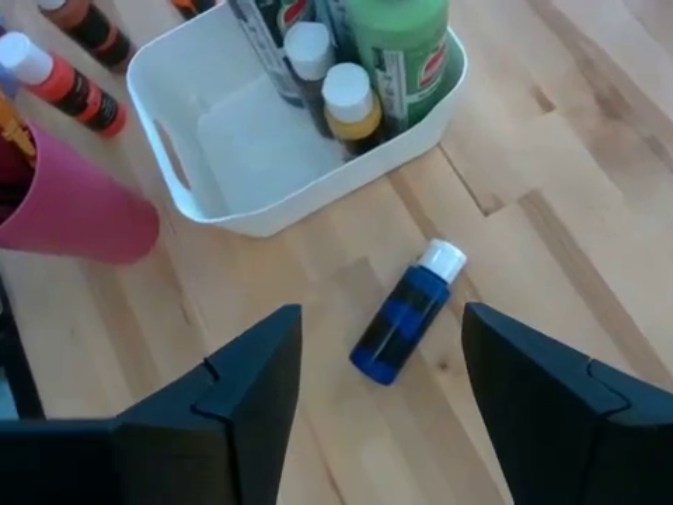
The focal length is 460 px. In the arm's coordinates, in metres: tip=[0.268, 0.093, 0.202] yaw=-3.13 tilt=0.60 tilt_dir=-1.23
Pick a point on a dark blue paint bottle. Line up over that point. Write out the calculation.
Dark blue paint bottle: at (403, 319)
Where the gripper would land: (433, 338)
Error right in the picture: about -0.017 m
Error up in the picture: about 0.011 m
Picture right, in the arm's axes = (cos(yaw), sin(yaw)) = (cos(-3.13), sin(-3.13)) = (-1.000, -0.012)
Picture up, in the arm's axes = (-sin(yaw), cos(yaw)) = (0.012, -1.000)
Move = error right * picture right + error up * picture up = -0.017 * (-1.000, -0.012) + 0.011 * (0.012, -1.000) = (0.017, -0.011) m
Goal = tip + move = (0.268, 0.093) + (0.017, -0.011) = (0.285, 0.082) m
Distance to move = sqrt(0.017^2 + (-0.011)^2) = 0.02025 m
Lined up to begin with (within 0.02 m)? 0.02025 >= 0.02, so no
